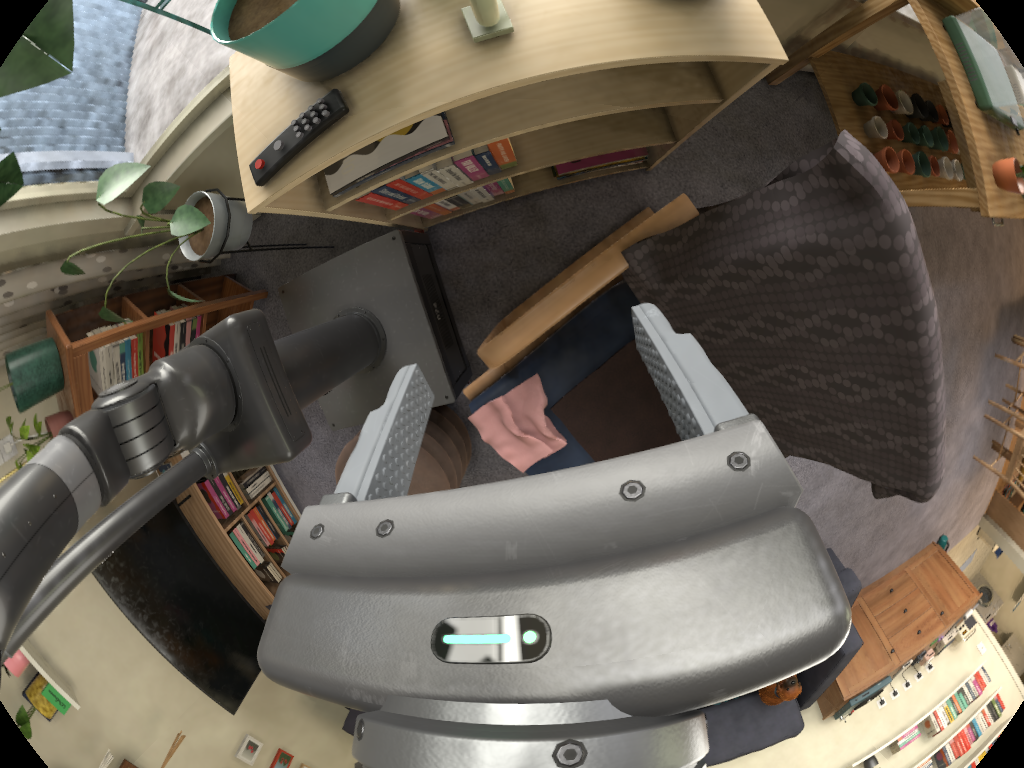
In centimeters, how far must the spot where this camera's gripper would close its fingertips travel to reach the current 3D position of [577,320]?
75.4

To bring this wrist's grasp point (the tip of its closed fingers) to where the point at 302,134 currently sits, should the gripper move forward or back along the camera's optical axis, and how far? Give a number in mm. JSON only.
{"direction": "forward", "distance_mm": 176}

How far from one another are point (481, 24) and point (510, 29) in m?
0.044

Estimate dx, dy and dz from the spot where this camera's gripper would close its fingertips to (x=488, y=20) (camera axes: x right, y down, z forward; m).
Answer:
(-0.030, -0.364, 0.087)

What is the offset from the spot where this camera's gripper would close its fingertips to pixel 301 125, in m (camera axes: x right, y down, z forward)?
(-0.277, -0.320, 0.174)

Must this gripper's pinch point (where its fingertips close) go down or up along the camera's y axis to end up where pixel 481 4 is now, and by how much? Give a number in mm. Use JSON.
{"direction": "up", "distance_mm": 350}

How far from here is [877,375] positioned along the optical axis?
319 millimetres

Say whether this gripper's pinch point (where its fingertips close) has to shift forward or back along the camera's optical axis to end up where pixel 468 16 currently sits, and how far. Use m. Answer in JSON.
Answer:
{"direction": "forward", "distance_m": 0.117}

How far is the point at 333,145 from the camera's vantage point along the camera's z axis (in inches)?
13.88

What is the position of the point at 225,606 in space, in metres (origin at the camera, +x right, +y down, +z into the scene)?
(-1.328, 1.031, 1.080)

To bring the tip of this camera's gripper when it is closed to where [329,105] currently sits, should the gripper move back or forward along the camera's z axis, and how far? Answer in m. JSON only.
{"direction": "forward", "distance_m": 0.164}

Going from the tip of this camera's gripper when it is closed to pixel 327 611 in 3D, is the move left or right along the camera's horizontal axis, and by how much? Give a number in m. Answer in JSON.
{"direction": "left", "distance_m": 0.041}

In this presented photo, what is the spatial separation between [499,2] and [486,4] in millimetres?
107

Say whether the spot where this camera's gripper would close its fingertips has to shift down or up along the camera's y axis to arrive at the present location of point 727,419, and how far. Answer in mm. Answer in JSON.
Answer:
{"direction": "down", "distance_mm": 22}

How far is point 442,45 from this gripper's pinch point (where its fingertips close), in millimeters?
432

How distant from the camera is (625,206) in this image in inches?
40.99

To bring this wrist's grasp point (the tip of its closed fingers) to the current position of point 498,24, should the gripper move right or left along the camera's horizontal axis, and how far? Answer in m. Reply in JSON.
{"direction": "left", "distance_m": 0.022}

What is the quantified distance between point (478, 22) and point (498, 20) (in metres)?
0.022

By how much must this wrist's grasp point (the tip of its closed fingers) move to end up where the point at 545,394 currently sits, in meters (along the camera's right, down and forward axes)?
(0.076, 0.038, 0.733)

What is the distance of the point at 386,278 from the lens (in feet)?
2.973
